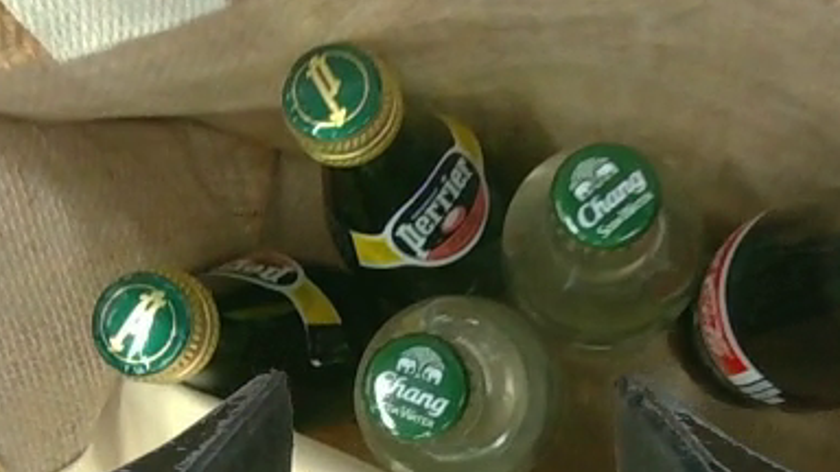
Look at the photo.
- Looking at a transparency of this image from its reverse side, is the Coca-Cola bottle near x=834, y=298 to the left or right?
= left
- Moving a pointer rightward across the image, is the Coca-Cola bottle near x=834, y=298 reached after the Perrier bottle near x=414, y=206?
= yes
